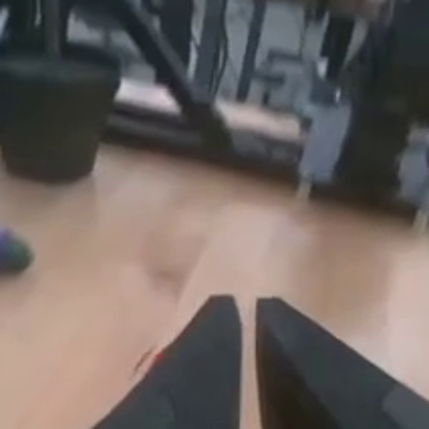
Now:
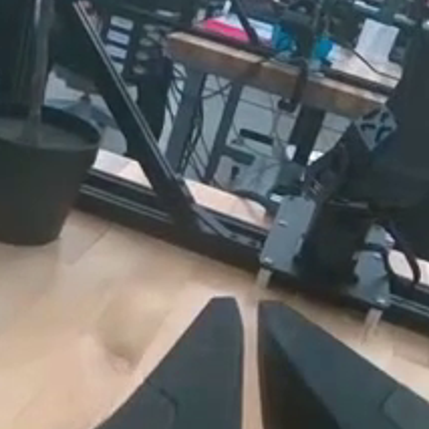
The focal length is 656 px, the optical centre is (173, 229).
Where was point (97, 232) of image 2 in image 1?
[131, 162]
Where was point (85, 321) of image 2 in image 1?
[127, 250]
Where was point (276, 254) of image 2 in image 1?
[315, 166]
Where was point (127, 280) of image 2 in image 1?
[167, 207]
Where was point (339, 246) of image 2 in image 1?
[378, 153]
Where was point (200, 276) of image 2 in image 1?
[240, 195]
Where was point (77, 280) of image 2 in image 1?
[115, 212]
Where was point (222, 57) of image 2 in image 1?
out of view
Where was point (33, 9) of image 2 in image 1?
out of view
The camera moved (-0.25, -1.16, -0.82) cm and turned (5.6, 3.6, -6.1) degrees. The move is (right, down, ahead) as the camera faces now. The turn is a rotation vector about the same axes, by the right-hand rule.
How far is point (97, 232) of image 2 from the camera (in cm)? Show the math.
Match in image 1: (131, 162)
Lens distortion: small
With the camera's turn undone = (131, 162) rotated by (-5.6, -3.6, 6.1) degrees = (94, 220)
Shift in y = 220 − 232 = -12 px
Pixels from centre = 220 − 229 = -9 px
Depth = (focal length × move down − pixels from centre × move ahead) / shift = (656 × (-1.16) − (-9) × (-0.82)) / (-12) = (-760.96 − 7.38) / (-12) = -768.34 / (-12) = 64.0 cm
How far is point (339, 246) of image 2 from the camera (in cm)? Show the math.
Match in image 1: (378, 153)
Lens distortion: small
With the camera's turn undone = (378, 153) rotated by (-5.6, -3.6, 6.1) degrees = (336, 238)
Shift in y = 238 − 246 = -8 px, too small to triangulate
Estimated depth ≈ 61.1 cm
